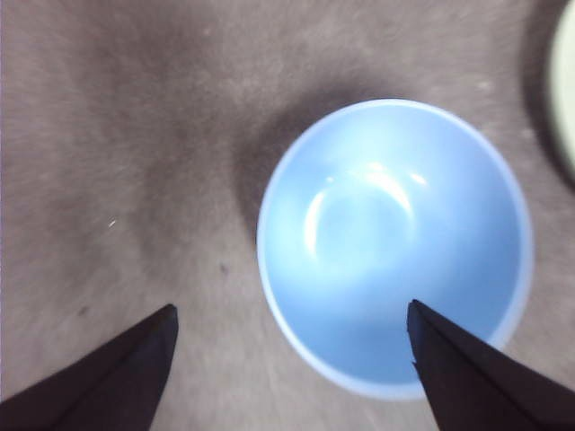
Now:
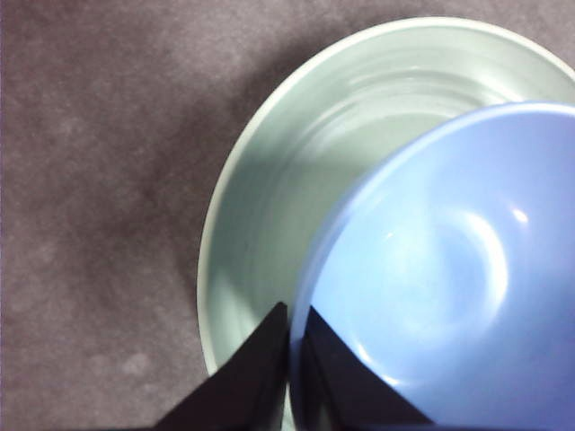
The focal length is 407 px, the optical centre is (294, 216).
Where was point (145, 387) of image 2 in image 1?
[493, 99]
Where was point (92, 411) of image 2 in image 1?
[467, 99]
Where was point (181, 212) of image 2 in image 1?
[529, 20]
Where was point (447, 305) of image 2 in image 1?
out of view
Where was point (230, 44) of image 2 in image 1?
out of view
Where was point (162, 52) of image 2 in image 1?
out of view
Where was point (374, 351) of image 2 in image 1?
out of view
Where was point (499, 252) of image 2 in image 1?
out of view
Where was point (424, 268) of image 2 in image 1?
out of view
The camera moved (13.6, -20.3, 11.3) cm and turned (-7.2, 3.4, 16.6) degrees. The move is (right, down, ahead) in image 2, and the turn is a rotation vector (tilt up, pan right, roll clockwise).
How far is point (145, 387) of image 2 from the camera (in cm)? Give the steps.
In image 1: (493, 99)
Lens distortion: small
Corrected for the turn = (493, 99) rotated by (7.2, -3.4, -16.6) degrees = (424, -6)
Parallax in y = -6 - 387 = -393 px
Pixels from centre = -6 - 216 = -222 px
Depth = (focal length × move down - pixels from centre × move ahead) / parallax = (407 × (-20.3) - (-222) × 11.3) / (-393) = (-8262.1 - (-2508.6)) / (-393) = -5753.5 / (-393) = 14.6 cm
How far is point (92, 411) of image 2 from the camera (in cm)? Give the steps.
In image 1: (467, 99)
Lens distortion: small
Corrected for the turn = (467, 99) rotated by (7.2, -3.4, -16.6) degrees = (399, 2)
Parallax in y = 2 - 411 = -409 px
Pixels from centre = 2 - 216 = -214 px
Depth = (focal length × move down - pixels from centre × move ahead) / parallax = (407 × (-20.3) - (-214) × 11.3) / (-409) = (-8262.1 - (-2418.2)) / (-409) = -5843.9 / (-409) = 14.3 cm
